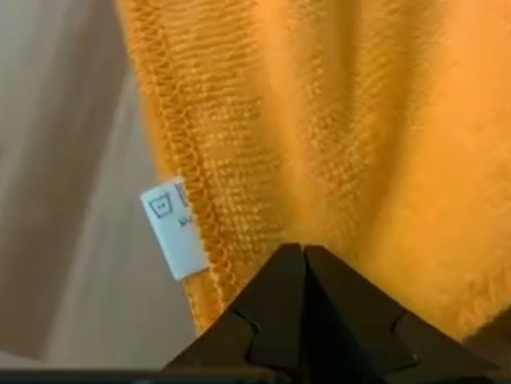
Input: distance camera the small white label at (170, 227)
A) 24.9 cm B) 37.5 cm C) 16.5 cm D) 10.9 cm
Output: D
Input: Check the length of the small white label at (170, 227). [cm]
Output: 2.1 cm.
